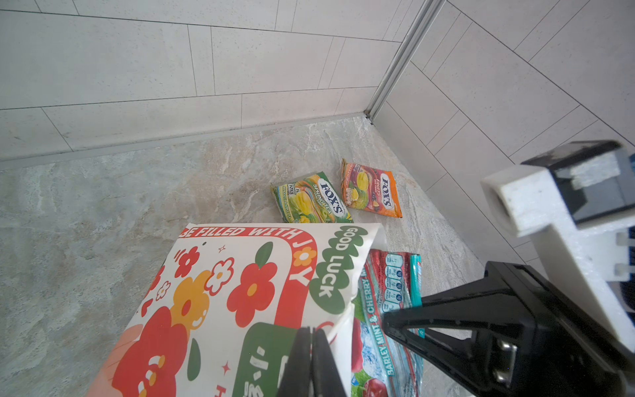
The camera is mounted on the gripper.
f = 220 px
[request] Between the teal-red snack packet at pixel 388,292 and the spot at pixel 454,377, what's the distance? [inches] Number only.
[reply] 2.4
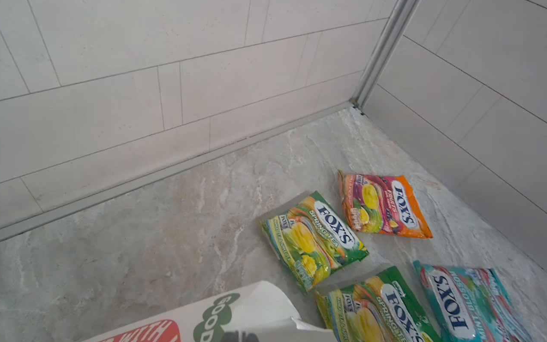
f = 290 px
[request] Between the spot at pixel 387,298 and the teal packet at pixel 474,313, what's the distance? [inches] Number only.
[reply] 4.9
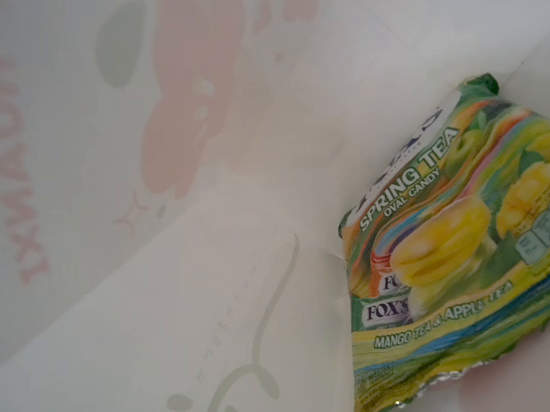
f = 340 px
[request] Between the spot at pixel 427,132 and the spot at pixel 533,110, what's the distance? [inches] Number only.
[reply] 2.1
